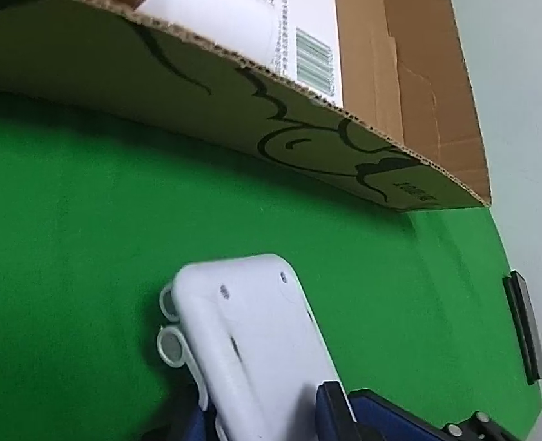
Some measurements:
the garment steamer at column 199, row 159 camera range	not in this picture
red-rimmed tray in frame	false
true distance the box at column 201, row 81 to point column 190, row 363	9.1 centimetres
